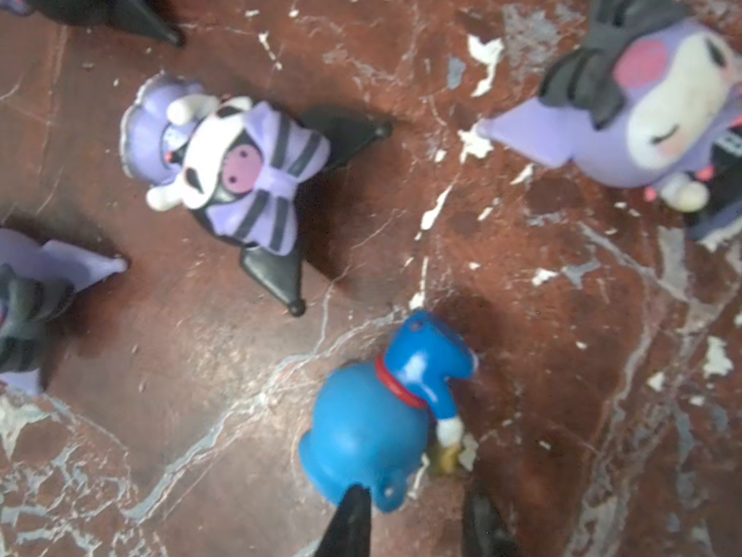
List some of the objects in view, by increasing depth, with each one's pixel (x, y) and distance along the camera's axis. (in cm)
1. blue figurine: [372, 421]; 10.3 cm
2. purple and black figurine: [240, 165]; 10.8 cm

